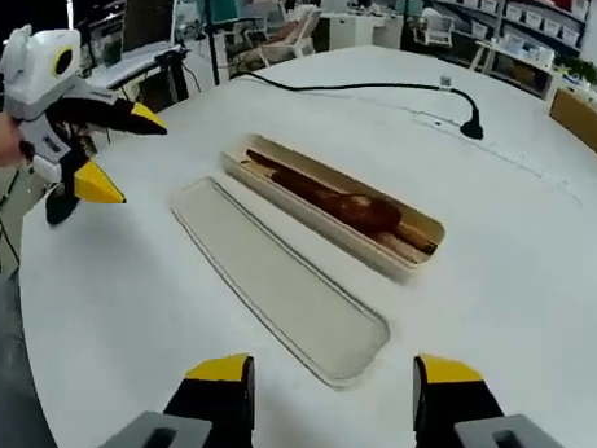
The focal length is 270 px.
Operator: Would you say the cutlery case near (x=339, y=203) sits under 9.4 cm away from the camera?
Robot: no
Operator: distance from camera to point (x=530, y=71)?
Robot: about 210.2 cm
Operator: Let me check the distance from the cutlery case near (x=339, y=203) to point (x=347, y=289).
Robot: about 7.5 cm
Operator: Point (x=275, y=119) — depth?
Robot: about 40.2 cm
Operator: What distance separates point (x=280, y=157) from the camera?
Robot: about 29.1 cm
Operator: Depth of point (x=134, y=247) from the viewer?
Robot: about 24.9 cm
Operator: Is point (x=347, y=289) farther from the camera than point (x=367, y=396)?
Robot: yes
